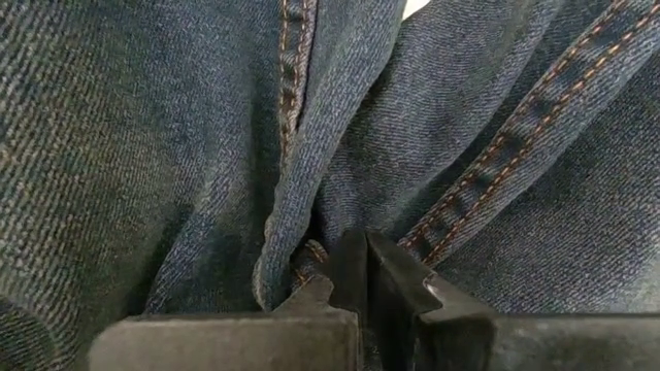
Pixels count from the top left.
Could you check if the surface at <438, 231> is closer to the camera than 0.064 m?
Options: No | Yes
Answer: No
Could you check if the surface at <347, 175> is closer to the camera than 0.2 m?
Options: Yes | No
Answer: Yes
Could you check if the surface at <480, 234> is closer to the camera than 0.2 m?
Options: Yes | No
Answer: Yes
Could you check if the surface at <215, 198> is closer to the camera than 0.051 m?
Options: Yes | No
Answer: No
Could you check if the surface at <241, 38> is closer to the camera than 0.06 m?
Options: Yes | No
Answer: No
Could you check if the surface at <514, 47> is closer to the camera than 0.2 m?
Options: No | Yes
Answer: Yes
